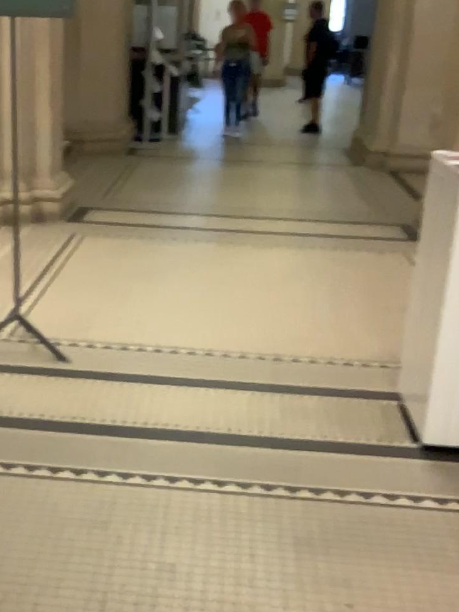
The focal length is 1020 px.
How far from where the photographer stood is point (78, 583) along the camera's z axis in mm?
2648

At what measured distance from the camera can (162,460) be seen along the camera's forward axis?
3453mm

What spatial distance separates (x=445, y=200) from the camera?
362cm

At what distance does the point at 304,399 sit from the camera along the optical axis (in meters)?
4.10

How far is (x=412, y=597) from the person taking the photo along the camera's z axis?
8.89ft

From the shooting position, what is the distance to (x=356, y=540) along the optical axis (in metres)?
3.00

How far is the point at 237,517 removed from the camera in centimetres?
310

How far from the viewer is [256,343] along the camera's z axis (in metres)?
4.74

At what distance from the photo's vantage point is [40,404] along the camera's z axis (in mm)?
3869
